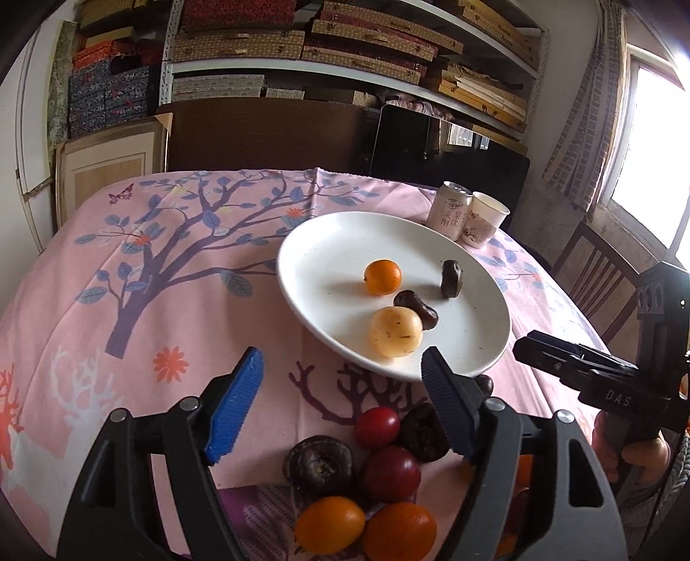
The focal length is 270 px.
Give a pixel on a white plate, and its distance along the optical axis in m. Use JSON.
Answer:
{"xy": [311, 268], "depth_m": 0.283}

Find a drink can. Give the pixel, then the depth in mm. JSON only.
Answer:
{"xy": [448, 210], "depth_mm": 390}

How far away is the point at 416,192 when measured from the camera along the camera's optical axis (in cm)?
57.7

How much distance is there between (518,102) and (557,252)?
0.903 m

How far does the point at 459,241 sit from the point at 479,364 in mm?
291

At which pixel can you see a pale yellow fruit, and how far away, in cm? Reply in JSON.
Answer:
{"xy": [395, 331], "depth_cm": 19.6}

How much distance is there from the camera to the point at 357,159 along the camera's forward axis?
3.537 feet

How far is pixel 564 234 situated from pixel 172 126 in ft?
6.520

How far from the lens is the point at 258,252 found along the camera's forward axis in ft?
1.005

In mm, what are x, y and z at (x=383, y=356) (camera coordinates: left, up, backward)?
(-35, -59, -211)

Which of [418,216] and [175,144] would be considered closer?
[418,216]

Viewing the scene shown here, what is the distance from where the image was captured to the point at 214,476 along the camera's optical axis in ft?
0.398

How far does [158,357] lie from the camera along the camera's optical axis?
17.3cm

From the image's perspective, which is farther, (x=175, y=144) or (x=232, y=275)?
(x=175, y=144)

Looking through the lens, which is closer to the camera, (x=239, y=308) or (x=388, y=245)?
(x=239, y=308)

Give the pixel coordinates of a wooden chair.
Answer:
(604, 276)

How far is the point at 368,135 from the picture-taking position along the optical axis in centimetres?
102.0

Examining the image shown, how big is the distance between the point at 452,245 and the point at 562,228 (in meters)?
1.326

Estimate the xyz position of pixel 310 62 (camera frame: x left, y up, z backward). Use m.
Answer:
(0.126, 0.892, -0.788)

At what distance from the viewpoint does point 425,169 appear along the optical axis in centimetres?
109.5

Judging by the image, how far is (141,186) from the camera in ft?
1.245

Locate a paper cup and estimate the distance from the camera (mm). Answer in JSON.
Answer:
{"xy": [484, 220], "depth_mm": 388}
